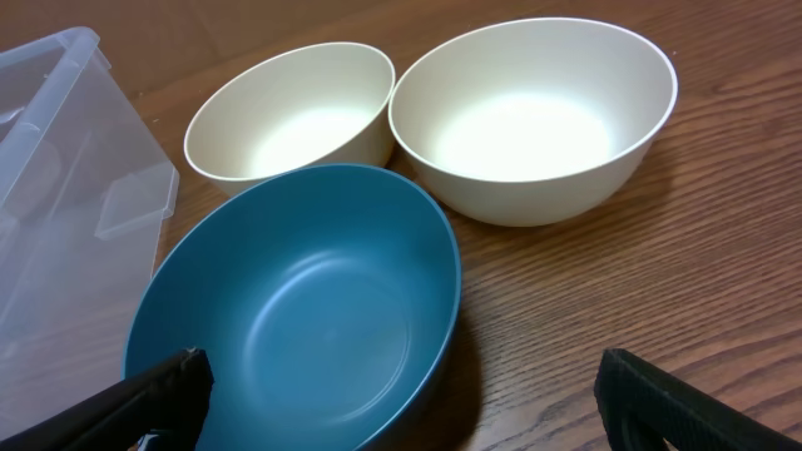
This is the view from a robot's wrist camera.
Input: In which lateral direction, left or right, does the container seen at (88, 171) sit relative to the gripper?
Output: Left.
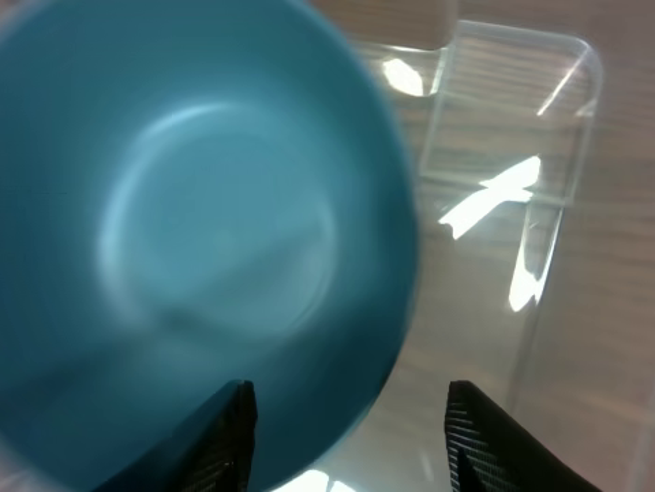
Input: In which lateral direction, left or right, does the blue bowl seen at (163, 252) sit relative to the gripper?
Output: Left.
